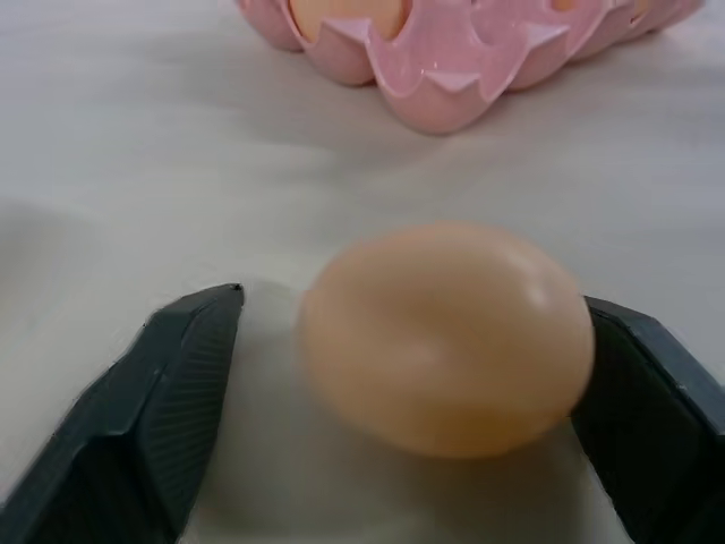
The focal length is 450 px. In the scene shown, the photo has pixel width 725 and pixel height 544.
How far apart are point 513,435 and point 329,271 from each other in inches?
1.62

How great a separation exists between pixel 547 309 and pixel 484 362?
0.014m

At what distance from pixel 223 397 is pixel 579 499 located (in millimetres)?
67

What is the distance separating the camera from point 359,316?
7.4 cm

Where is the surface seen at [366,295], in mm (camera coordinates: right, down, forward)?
(1, 4, 74)

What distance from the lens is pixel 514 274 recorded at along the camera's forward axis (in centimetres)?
7.1

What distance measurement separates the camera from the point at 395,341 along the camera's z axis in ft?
0.230

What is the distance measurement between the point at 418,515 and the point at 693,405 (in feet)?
0.151

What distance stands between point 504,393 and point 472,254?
2.2 centimetres

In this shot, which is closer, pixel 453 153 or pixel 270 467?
pixel 270 467

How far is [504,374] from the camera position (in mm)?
67

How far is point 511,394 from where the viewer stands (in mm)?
69

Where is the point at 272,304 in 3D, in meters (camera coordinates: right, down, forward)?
(-0.021, 0.007, 0.104)

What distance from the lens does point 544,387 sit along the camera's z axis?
0.070m

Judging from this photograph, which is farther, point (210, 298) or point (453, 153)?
point (453, 153)

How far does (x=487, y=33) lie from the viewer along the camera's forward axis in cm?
14.9

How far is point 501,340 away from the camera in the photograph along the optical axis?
0.067 metres

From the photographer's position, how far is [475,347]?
67 millimetres

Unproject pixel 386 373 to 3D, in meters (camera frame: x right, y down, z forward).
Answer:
(0.004, 0.016, 0.070)
